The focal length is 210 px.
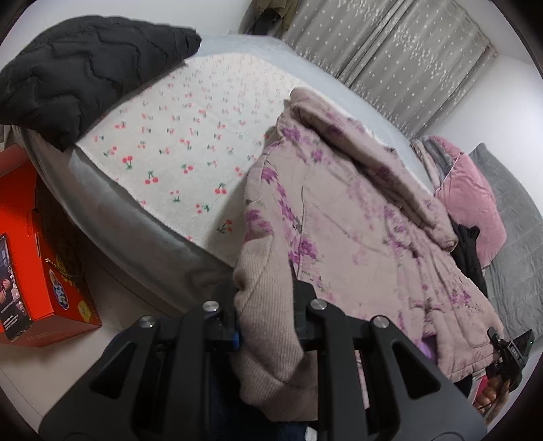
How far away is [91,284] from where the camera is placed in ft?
1.223

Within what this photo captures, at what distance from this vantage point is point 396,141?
928 mm

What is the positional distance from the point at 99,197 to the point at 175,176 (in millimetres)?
86

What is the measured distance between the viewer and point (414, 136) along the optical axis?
201.9cm

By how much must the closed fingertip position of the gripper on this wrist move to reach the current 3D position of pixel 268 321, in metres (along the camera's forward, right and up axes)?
(-0.059, 0.002, -0.005)

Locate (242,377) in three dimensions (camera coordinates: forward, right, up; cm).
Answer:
(6.5, -0.8, -6.5)

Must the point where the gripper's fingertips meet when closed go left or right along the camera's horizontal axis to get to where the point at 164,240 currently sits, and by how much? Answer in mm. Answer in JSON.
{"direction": "left", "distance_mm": 84}

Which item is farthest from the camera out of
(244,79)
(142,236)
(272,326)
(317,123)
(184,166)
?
(244,79)

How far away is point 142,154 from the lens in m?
0.191

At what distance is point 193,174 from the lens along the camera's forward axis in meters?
0.210

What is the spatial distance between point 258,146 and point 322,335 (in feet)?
0.877

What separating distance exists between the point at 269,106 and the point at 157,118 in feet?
0.787

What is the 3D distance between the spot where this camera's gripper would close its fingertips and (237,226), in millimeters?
76

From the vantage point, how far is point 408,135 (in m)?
2.044

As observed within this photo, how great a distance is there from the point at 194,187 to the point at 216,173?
36 millimetres

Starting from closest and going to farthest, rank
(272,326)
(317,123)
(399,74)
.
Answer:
(272,326), (317,123), (399,74)

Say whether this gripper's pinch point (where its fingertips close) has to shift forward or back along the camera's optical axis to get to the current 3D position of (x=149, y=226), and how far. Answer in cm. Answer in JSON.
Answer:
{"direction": "forward", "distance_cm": 3.2}

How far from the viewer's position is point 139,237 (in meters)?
0.169

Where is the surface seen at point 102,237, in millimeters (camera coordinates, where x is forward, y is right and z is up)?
(186, -182, -25)

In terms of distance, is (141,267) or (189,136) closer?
(141,267)

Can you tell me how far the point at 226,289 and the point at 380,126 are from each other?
1.166 meters

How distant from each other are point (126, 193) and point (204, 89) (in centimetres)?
27.0

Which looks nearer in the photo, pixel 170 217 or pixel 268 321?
pixel 268 321

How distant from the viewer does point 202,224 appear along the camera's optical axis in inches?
7.23

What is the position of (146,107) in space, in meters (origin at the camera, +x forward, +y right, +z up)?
(0.234, -0.164, 0.153)

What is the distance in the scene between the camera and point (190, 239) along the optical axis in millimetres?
170

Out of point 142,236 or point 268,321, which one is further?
point 142,236
